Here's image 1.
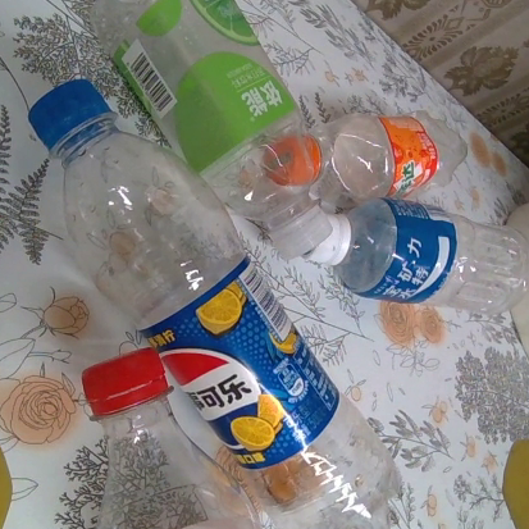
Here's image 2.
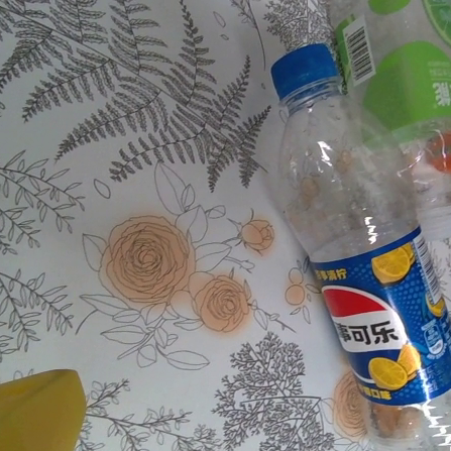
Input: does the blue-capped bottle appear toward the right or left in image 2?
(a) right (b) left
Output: a
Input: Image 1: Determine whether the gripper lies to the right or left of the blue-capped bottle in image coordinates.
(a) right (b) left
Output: a
